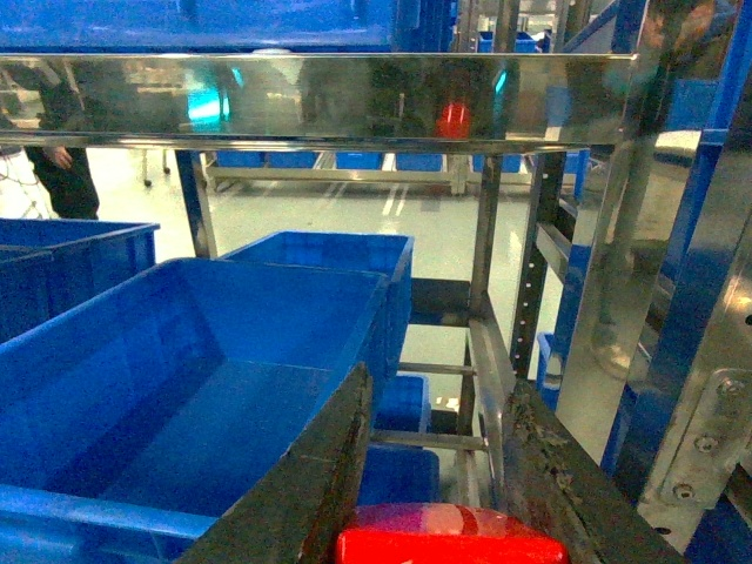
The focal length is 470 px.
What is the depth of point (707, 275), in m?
0.287
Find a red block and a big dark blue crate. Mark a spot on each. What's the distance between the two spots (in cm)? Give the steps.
Red block: at (449, 534), depth ≈ 6.6 cm
Big dark blue crate: at (178, 376), depth ≈ 67.4 cm
Difference in the image plane ≈ 31.5 cm
Depth difference = 67.4 − 6.6 = 60.8 cm
Straight-line distance = √(difference in the image plane² + depth difference²) = √(31.5² + 60.8²) = 68.5 cm
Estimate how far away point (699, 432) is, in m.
0.326
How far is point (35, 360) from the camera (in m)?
0.453
